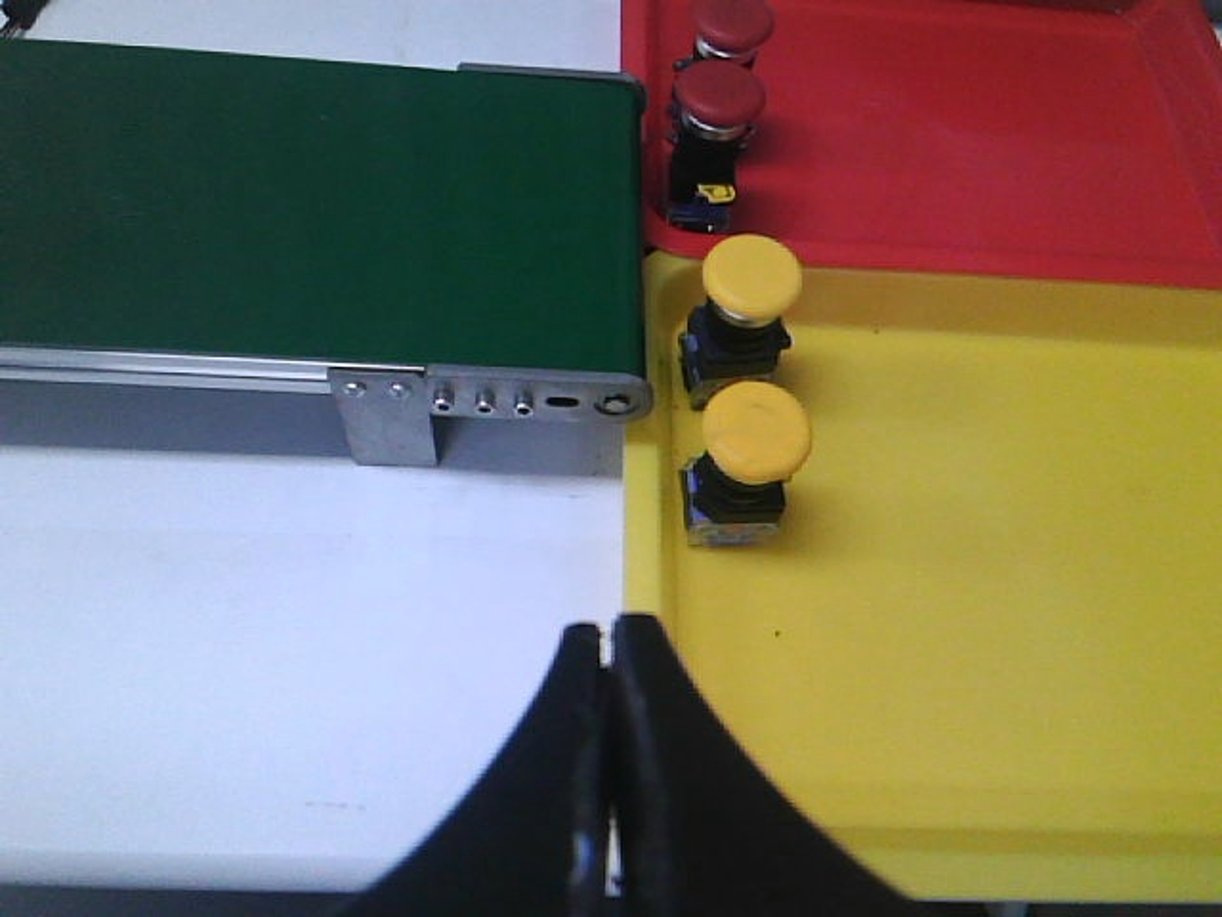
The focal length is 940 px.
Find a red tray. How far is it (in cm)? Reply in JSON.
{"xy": [1024, 138], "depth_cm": 50.3}
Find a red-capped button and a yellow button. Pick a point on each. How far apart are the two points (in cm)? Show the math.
Red-capped button: at (718, 90), depth ≈ 39.2 cm
Yellow button: at (757, 428), depth ≈ 31.5 cm
Offset in the image plane ≈ 14.1 cm
Depth offset = 39.2 − 31.5 = 7.7 cm
Total distance = √(offset in the image plane² + depth offset²) = √(14.1² + 7.7²) = 16.1 cm
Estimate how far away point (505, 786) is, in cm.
7.7
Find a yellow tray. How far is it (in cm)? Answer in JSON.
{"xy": [965, 658], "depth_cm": 35.8}
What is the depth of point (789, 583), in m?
0.369
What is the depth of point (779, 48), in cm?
52.4
